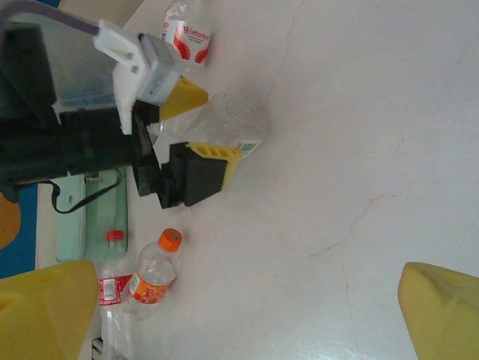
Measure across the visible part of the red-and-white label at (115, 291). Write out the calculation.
Physical span ≈ 4.3 cm
Edges: (115, 277), (115, 303)
Span in the image = 303 - 277 = 26 px
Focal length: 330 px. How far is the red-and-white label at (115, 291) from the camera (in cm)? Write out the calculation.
Depth = focal length · physical span / span in the image = 330 · 4.3 / 26 = 54.6 cm
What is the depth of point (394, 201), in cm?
24.9
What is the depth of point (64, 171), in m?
0.272
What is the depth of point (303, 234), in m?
0.314
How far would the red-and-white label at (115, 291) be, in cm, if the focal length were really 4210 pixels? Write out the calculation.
Depth = focal length · physical span / span in the image = 4210 · 4.3 / 26 = 696.3 cm
